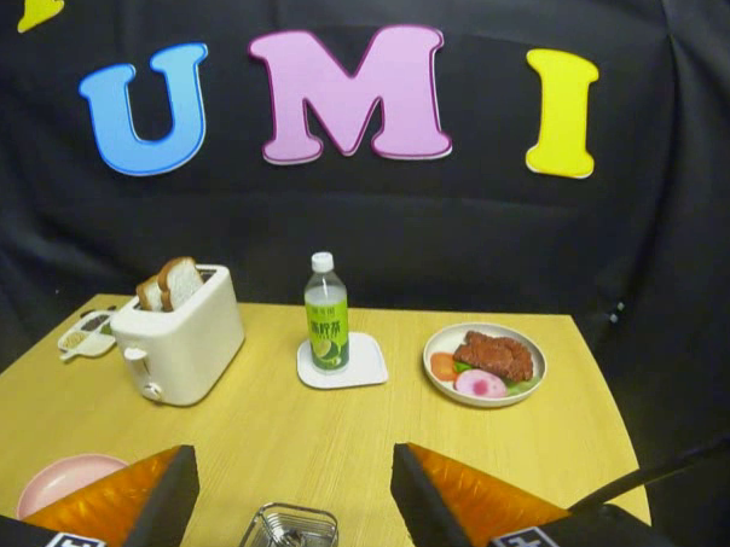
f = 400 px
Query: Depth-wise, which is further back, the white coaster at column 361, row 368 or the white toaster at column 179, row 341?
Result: the white coaster
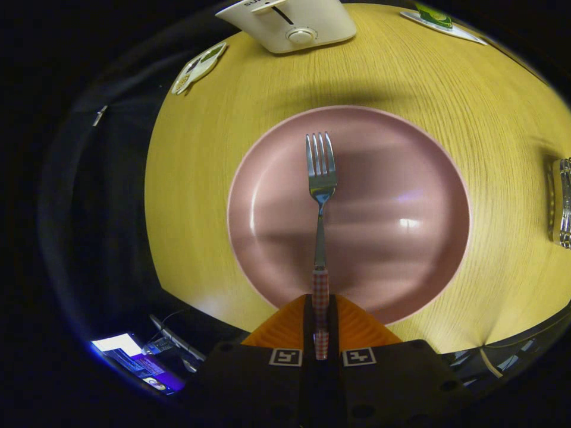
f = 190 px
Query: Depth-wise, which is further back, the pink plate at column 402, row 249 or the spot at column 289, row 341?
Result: the pink plate at column 402, row 249
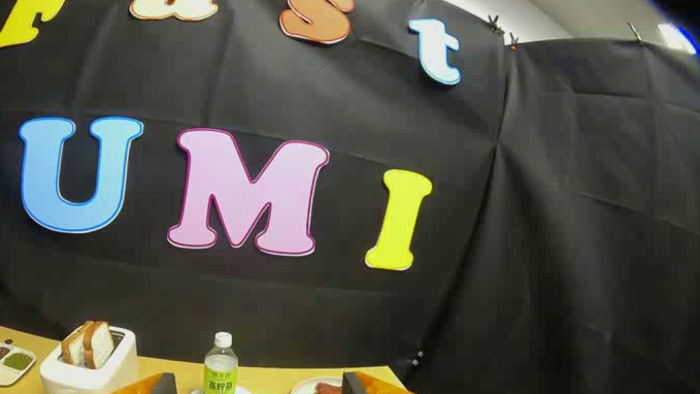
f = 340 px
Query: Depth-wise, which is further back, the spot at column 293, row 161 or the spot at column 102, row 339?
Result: the spot at column 293, row 161
